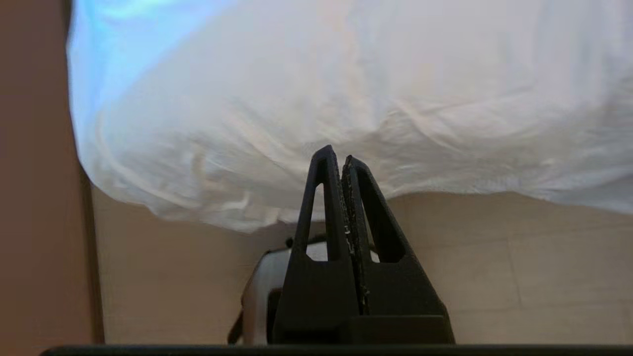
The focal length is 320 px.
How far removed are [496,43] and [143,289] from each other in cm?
136.0

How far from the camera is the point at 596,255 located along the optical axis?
2.811 ft

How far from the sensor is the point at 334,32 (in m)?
0.402

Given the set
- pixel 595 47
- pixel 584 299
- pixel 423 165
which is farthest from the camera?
pixel 584 299

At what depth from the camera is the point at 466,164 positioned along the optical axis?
0.433 metres

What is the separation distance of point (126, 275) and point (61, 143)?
544 mm

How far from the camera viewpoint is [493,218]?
922 millimetres

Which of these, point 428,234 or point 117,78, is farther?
point 428,234

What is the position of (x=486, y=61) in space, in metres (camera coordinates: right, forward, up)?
(0.198, 0.368, 0.137)

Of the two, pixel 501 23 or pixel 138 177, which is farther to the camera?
pixel 138 177

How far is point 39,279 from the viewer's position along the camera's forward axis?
39.91 inches

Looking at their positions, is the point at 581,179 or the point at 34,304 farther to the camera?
the point at 34,304

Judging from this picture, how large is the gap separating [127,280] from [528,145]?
1389 millimetres

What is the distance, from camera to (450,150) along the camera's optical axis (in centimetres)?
42.3

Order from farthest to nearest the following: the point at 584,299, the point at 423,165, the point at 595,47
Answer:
the point at 584,299 → the point at 423,165 → the point at 595,47

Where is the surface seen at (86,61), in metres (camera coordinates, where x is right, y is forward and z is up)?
(-0.409, 0.564, 0.209)

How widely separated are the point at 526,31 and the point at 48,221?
1.370 meters

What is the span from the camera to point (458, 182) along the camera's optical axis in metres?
0.480

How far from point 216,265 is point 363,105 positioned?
922mm

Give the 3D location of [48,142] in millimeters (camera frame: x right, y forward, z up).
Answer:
(-922, 1088, 127)

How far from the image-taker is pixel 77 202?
1161 millimetres

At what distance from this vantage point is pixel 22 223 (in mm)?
987

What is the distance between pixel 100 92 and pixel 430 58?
547 mm
